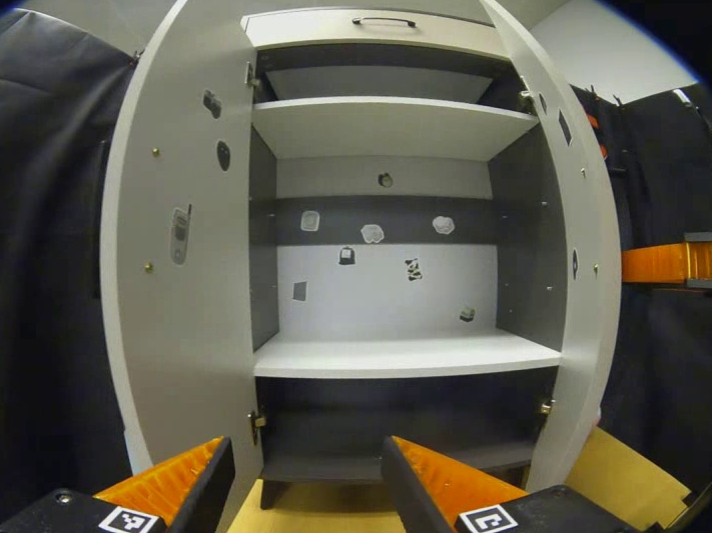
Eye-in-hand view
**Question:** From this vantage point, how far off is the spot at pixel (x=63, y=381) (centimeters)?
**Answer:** ~43.8 cm

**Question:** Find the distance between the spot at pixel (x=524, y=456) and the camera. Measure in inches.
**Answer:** ~14.7 in

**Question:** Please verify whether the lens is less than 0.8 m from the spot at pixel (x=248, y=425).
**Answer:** yes

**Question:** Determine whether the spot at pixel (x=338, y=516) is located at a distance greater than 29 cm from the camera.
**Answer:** yes

